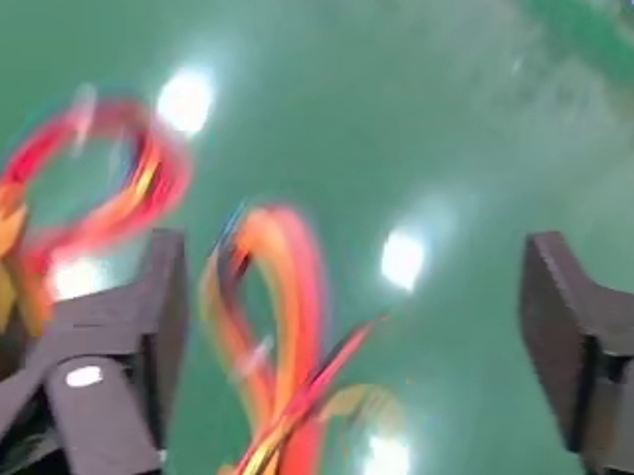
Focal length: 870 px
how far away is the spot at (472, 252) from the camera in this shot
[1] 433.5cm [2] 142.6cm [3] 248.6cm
3
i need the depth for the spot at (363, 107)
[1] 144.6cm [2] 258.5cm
2
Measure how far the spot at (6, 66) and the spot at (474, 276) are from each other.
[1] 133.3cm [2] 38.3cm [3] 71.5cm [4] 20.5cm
1
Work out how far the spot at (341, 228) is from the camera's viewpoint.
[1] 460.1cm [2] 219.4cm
2
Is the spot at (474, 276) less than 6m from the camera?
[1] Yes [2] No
1
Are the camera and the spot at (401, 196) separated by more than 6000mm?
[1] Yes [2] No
2
